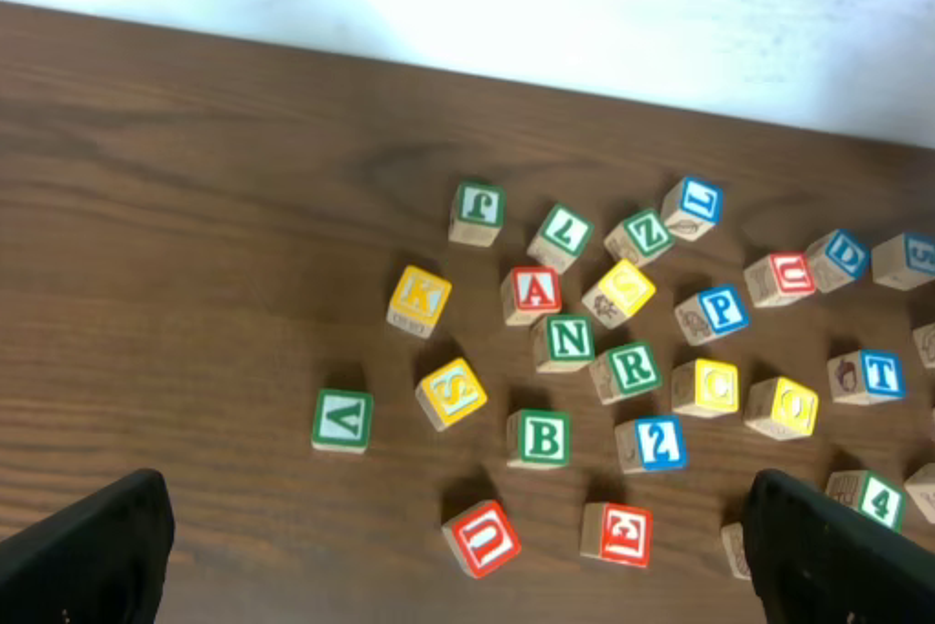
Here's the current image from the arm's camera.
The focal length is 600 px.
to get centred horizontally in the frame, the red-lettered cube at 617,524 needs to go left.
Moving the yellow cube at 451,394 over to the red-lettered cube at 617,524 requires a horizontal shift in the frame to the right.
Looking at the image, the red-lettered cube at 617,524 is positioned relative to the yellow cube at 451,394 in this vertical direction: down.
